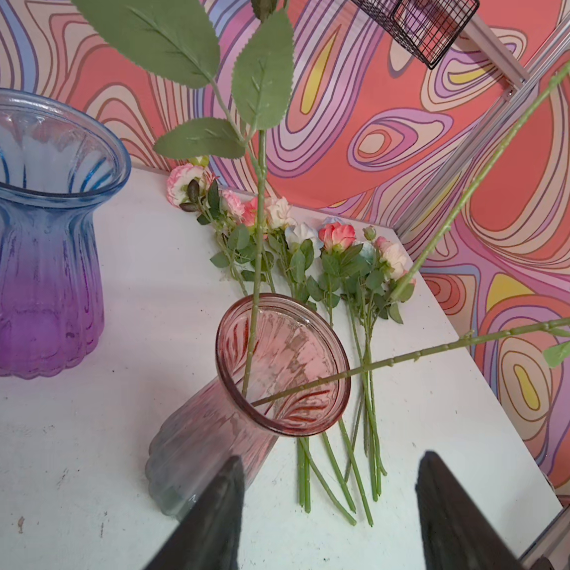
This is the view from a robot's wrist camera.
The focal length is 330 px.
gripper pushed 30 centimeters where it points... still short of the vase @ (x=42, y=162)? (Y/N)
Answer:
N
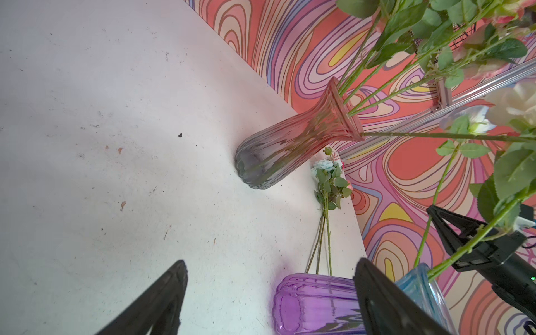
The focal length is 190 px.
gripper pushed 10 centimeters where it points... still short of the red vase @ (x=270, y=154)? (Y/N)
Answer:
Y
